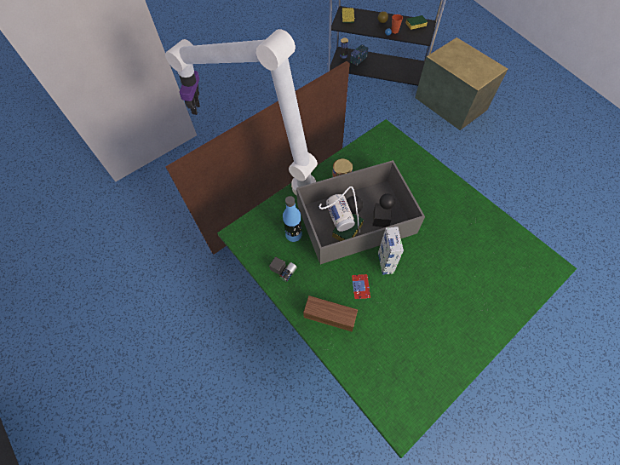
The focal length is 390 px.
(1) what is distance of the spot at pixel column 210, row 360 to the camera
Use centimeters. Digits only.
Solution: 182
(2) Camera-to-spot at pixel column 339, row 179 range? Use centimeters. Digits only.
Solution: 143
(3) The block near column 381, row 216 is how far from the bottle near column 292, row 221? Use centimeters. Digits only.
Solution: 33
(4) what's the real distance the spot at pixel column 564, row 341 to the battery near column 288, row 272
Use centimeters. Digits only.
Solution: 141
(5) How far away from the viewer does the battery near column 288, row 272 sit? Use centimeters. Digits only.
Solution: 134
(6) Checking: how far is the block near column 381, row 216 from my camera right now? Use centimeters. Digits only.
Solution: 141
